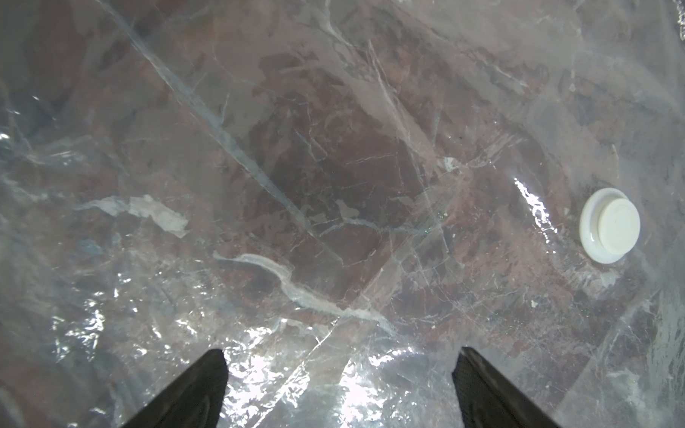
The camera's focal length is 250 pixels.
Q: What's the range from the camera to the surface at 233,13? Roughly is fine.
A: Somewhere near 15 centimeters.
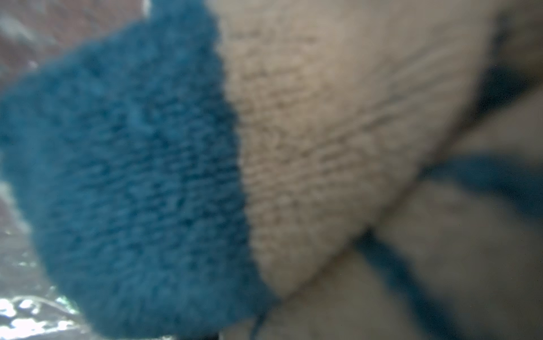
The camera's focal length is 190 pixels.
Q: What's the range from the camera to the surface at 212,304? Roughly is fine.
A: Somewhere near 7 centimeters.
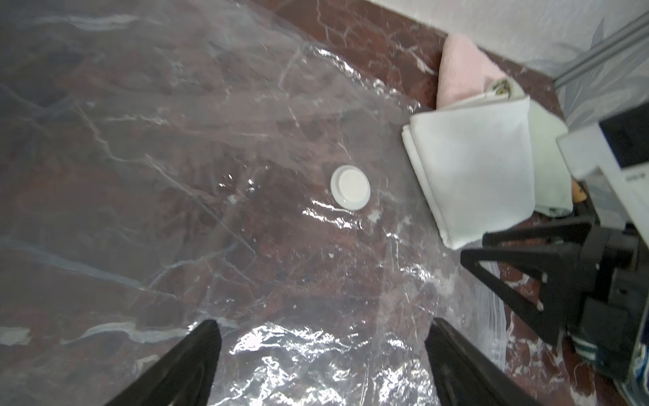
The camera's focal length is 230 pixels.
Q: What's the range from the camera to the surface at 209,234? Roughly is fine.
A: Somewhere near 22 centimeters.
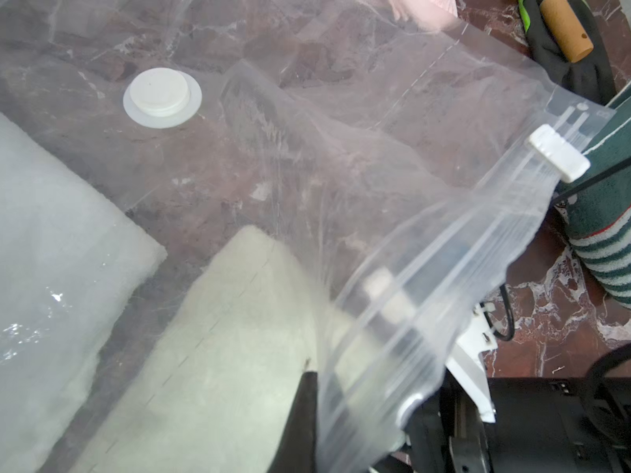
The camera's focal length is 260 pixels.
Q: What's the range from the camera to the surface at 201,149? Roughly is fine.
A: Somewhere near 23 centimeters.
